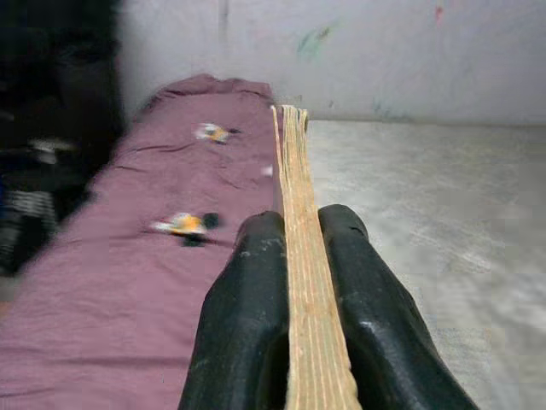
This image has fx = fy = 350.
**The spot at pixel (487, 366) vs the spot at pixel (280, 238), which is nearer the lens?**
The spot at pixel (280, 238)

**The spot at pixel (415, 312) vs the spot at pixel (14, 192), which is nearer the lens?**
The spot at pixel (415, 312)

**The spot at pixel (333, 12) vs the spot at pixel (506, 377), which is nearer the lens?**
The spot at pixel (506, 377)

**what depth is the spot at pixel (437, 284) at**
About 60.9 cm

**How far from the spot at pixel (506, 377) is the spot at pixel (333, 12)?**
About 110.9 cm

